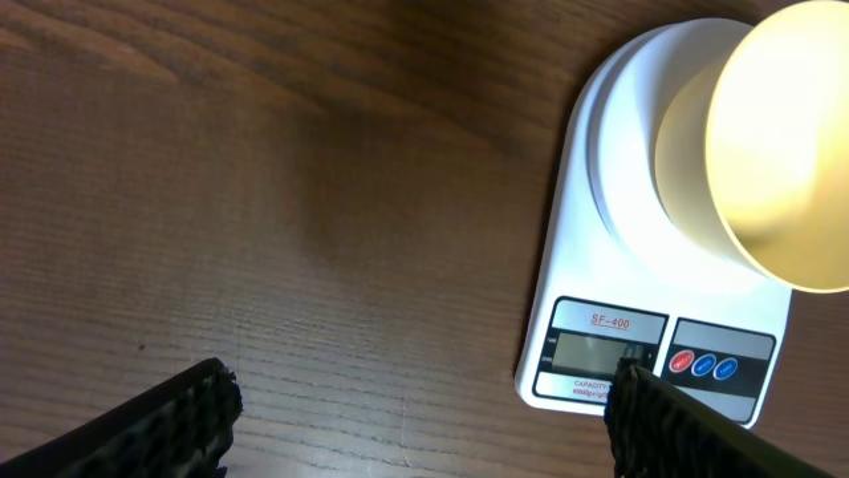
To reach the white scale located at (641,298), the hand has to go right.
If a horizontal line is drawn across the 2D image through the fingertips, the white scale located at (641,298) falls above it.
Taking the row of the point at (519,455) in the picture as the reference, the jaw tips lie above it.
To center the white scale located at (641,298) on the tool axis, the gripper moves 11 centimetres right and 6 centimetres down.
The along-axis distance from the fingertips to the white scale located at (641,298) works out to 12 centimetres.
